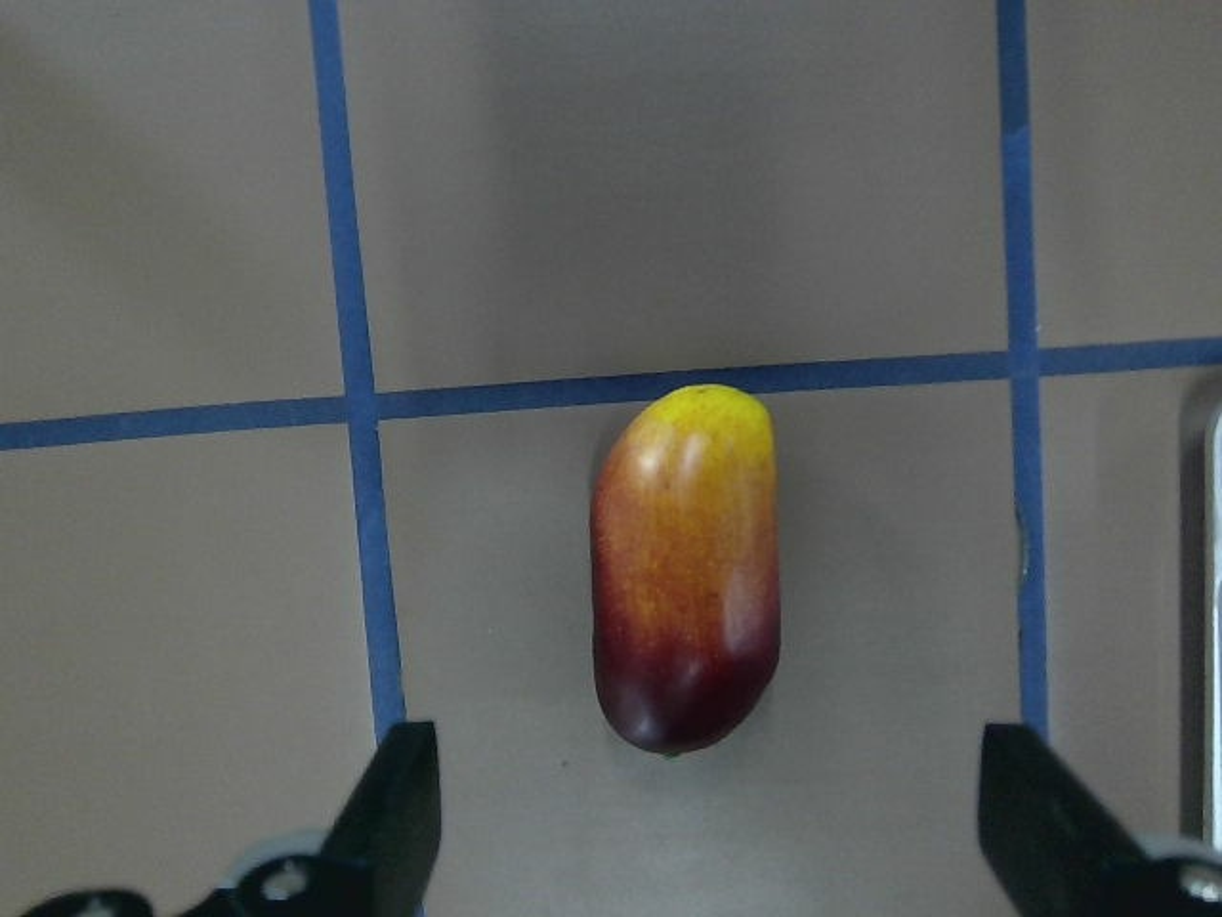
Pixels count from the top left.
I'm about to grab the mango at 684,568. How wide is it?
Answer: 5.8 centimetres
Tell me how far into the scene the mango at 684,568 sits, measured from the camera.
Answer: 26.0 centimetres
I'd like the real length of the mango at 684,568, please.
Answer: 11.2 centimetres
